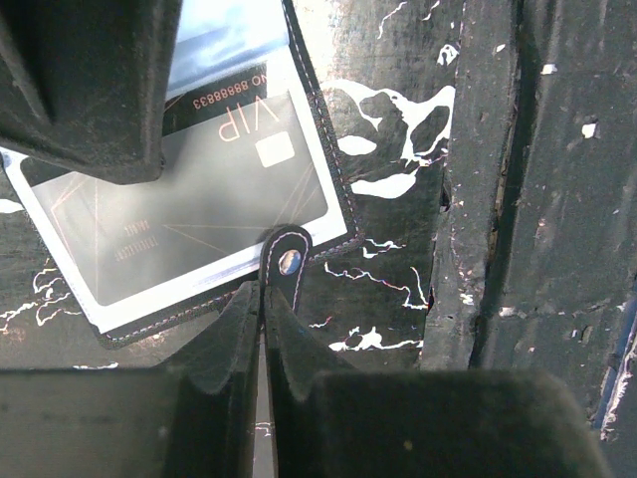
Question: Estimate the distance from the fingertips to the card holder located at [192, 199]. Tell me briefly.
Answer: Looks like 1.6 inches.

